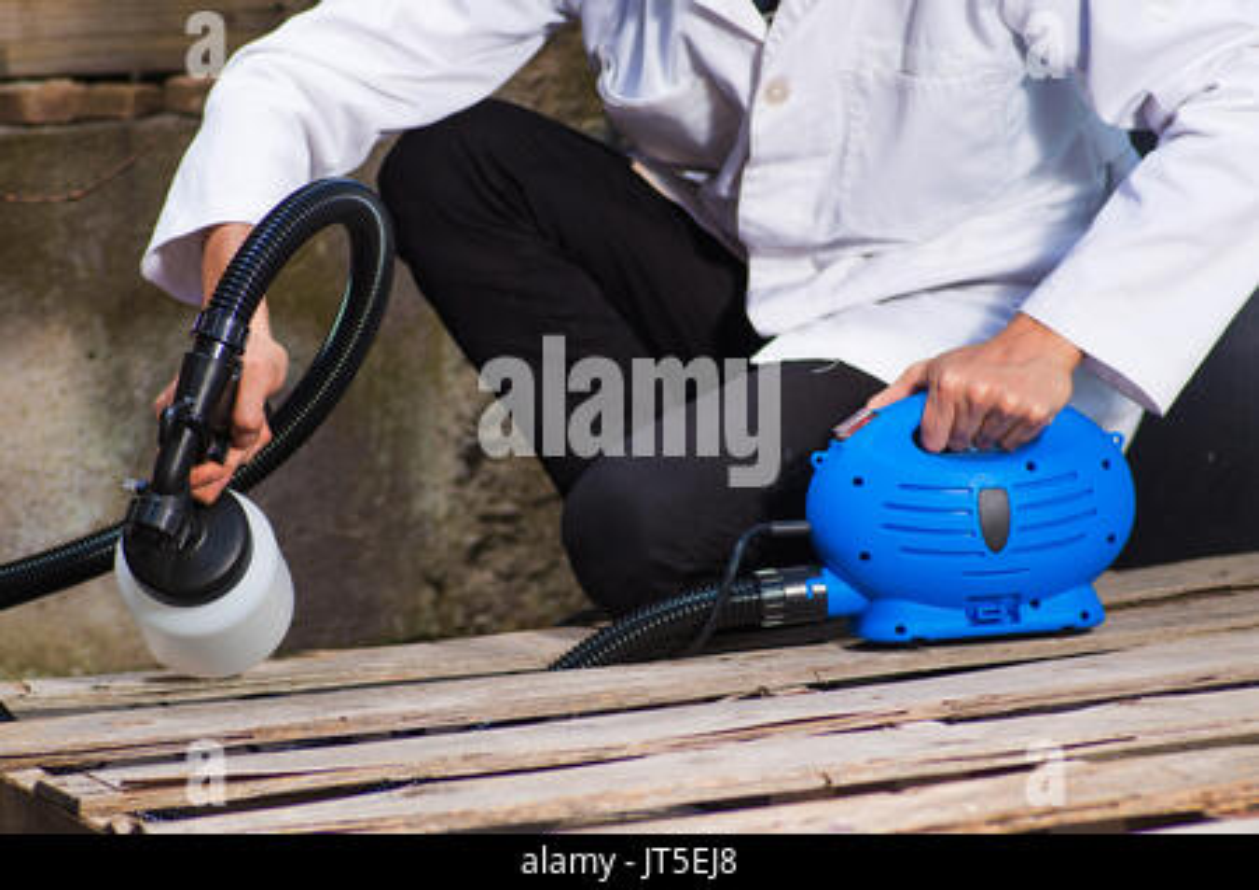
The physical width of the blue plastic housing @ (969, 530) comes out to 0.24 m.
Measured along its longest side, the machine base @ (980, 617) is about 0.19 m.
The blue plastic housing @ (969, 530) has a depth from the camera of 1.90 m.
